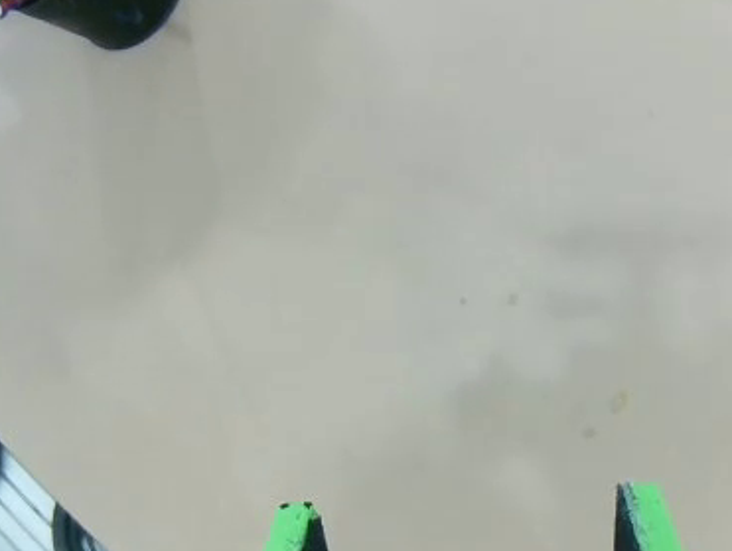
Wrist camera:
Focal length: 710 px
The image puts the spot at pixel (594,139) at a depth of thirty-six centimetres.
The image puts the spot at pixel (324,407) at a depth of thirty-nine centimetres.
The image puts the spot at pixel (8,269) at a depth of forty-five centimetres.
